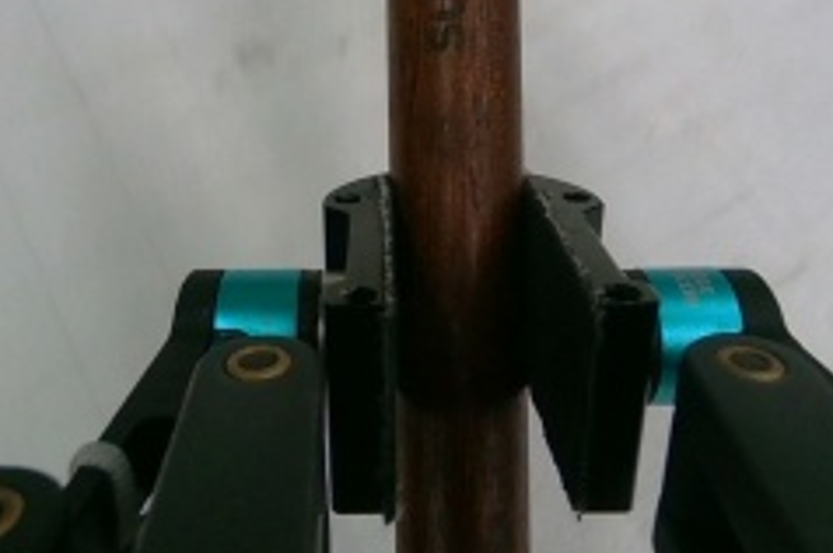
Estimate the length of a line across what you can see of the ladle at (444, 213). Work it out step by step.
Physical size ≈ 1.5 cm
Edges: (397, 214), (516, 212)
Apparent size = √((516 - 397)² + (214 - 212)²) = 119 px
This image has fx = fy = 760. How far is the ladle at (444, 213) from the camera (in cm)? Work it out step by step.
Distance from the camera = focal length · physical size / apparent size = 760 · 1.5 / 119 = 9.6 cm
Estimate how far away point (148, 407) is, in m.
0.072
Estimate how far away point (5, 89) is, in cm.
17.3
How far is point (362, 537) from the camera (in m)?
0.139
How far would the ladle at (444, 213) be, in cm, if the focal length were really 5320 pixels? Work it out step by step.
Distance from the camera = focal length · physical size / apparent size = 5320 · 1.5 / 119 = 67.1 cm
